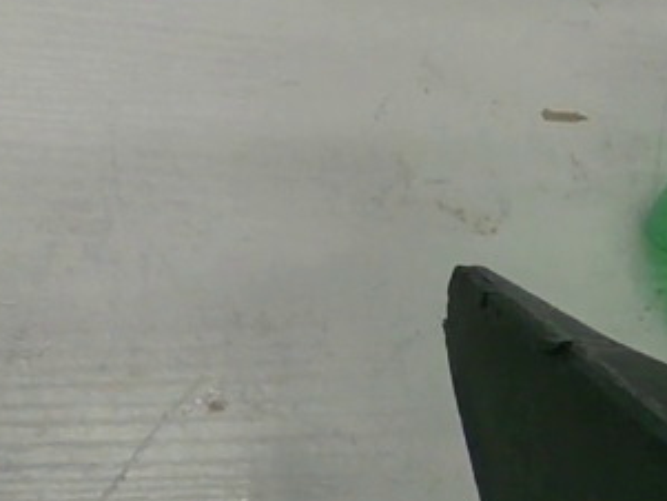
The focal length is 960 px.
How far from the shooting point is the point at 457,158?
256 millimetres

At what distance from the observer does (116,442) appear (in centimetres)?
21.1

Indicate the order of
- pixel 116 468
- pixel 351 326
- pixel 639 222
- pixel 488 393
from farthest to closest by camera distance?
pixel 639 222
pixel 351 326
pixel 116 468
pixel 488 393

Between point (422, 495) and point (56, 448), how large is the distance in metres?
0.082

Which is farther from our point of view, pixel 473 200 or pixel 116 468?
pixel 473 200

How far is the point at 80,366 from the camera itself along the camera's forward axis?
0.214 metres

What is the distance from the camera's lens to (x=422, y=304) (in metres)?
0.240

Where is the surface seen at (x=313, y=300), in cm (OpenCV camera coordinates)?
(-0.5, 1.2, 23.3)

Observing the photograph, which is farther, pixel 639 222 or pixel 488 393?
pixel 639 222

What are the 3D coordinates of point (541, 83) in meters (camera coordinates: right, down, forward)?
(0.056, -0.046, 0.271)

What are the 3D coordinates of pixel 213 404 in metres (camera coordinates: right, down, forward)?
(-0.028, 0.035, 0.219)

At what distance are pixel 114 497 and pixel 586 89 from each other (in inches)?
6.53

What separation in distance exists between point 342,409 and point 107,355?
0.055 meters

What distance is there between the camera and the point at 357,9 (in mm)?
265

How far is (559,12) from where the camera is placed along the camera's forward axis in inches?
11.08

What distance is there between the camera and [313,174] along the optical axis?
245 millimetres

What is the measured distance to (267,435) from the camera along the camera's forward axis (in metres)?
0.220

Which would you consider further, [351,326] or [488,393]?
[351,326]

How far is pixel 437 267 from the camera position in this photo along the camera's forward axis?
0.801 ft

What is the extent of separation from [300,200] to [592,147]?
0.083 meters

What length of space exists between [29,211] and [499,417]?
0.444 ft

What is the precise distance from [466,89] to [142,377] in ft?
0.384

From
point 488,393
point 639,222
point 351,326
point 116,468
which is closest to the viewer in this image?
point 488,393
